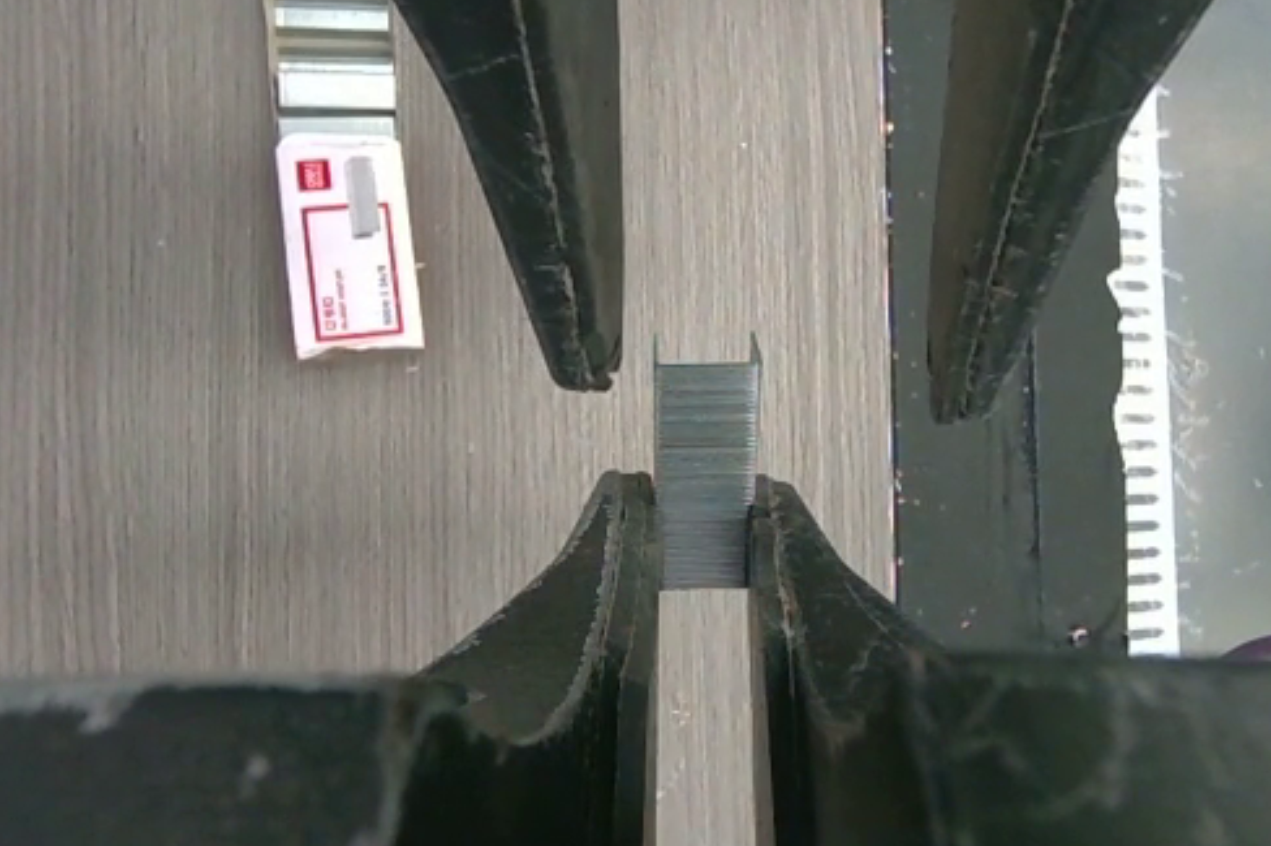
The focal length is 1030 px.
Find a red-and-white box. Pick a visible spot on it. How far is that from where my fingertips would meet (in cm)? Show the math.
Where the fingertips would meet: pixel (700, 501), depth ≈ 14.9 cm
Red-and-white box: pixel (352, 290), depth ≈ 32.2 cm
Ahead = object depth - fingertip depth = 32.2 - 14.9 = 17.3 cm
Right of the fingertips ≈ -11.4 cm
Down from the fingertips ≈ -4.5 cm
Distance = √(ahead² + right² + down²) = √(17.3² + (-11.4)² + (-4.5)²) = 21.2 cm
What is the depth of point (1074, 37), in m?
0.07
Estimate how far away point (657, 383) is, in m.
0.12
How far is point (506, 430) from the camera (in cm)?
34.5
